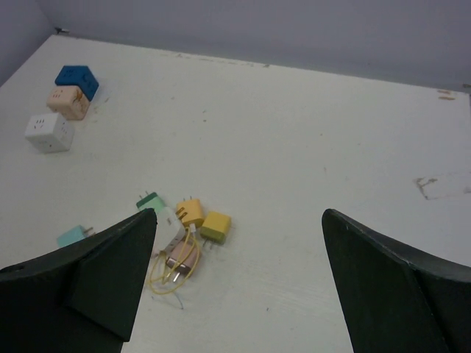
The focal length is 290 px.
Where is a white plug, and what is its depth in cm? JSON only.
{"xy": [49, 132], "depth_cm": 56.5}
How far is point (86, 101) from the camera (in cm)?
66.5
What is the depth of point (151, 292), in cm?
45.6
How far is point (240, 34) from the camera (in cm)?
70.2
